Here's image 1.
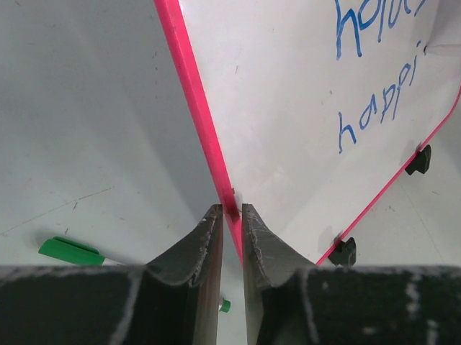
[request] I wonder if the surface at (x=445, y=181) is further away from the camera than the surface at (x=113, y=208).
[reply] yes
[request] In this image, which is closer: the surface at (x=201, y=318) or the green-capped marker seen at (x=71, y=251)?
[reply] the surface at (x=201, y=318)
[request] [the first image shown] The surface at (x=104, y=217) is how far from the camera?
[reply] around 10.1 inches
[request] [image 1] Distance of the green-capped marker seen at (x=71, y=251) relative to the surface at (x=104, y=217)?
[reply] around 1.4 inches
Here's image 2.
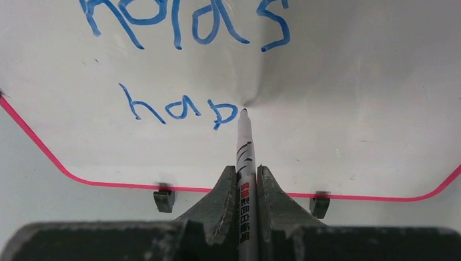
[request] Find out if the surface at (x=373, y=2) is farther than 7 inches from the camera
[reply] no
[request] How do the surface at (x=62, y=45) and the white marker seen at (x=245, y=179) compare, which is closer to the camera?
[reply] the white marker seen at (x=245, y=179)
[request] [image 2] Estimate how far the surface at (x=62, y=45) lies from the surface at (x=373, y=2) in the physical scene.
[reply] around 6.6 inches
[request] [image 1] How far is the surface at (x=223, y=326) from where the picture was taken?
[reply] around 9.5 inches
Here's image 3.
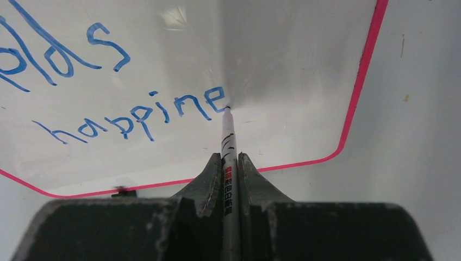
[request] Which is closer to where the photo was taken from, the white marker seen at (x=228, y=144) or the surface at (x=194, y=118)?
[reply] the white marker seen at (x=228, y=144)
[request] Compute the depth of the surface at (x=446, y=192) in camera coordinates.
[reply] around 10.7 inches
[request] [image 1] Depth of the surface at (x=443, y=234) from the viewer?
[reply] around 13.4 inches
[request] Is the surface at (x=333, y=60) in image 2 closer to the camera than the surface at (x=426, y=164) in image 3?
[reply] yes
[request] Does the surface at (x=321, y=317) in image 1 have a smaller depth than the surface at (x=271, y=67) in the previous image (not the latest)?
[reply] yes
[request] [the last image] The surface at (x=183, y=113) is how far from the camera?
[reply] around 7.5 inches
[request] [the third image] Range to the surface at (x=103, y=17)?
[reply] around 5.1 inches
